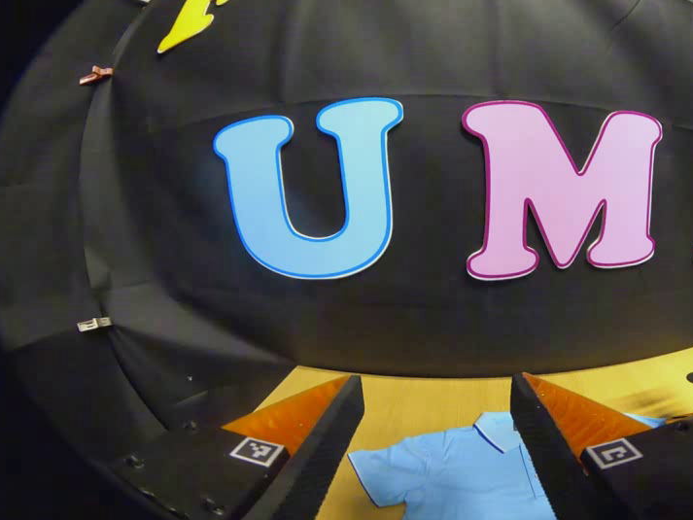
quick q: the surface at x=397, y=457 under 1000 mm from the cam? Yes
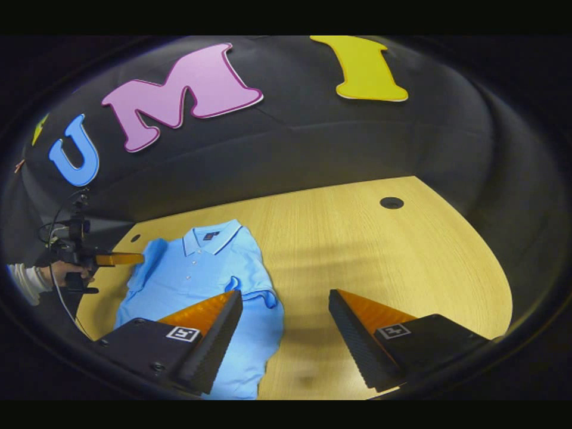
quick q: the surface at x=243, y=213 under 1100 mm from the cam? Yes
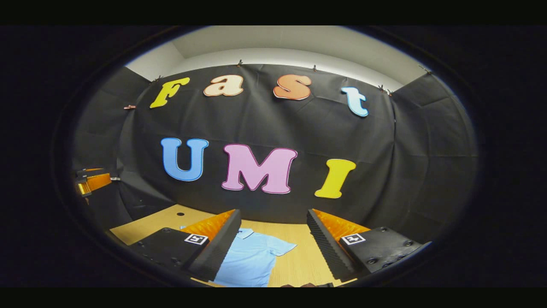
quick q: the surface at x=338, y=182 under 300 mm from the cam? No
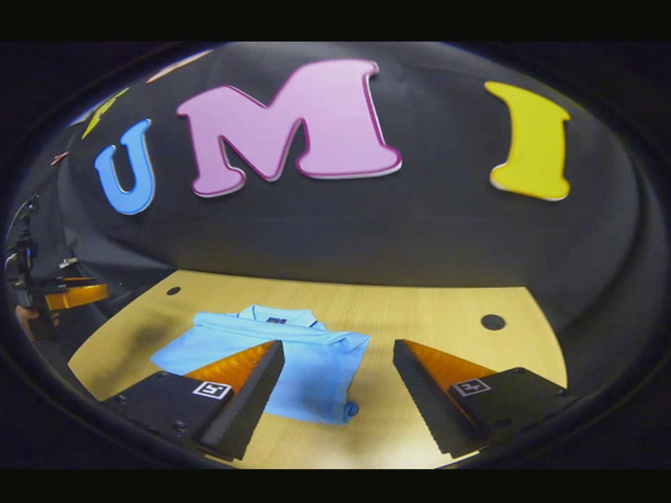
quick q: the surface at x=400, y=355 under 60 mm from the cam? No
